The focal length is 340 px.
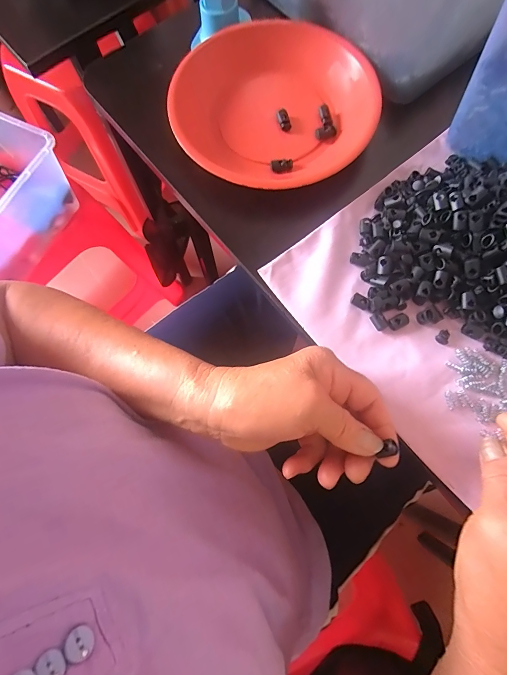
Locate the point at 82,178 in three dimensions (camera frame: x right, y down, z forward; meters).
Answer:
(-0.507, -0.471, 1.015)

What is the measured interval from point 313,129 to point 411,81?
9.8 centimetres

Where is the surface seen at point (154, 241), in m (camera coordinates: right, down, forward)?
(-0.252, -0.244, 0.871)

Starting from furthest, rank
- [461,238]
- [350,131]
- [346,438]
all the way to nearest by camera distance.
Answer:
[350,131]
[461,238]
[346,438]

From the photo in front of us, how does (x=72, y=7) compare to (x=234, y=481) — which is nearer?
(x=234, y=481)

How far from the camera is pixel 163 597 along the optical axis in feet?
0.59

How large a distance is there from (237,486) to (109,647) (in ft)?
0.48

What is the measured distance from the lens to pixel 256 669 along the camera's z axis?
0.19 metres

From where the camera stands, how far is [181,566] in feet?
0.64

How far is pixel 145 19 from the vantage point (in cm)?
41.1

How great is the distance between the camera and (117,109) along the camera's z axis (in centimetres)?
36.8

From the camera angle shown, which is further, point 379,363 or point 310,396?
point 379,363

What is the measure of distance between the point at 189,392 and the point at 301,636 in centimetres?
29.8

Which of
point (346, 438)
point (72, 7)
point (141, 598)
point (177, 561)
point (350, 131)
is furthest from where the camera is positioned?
point (72, 7)

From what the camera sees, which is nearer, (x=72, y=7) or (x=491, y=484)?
(x=491, y=484)

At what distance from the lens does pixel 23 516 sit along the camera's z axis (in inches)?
6.30

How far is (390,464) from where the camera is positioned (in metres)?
0.23

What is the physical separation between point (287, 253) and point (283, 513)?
25.2cm

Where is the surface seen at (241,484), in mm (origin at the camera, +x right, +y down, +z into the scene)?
(-11, 128, 296)

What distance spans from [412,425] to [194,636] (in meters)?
0.20

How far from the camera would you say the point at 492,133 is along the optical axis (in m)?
0.28

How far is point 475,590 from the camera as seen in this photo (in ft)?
0.62

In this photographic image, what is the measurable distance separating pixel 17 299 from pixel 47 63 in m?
0.28
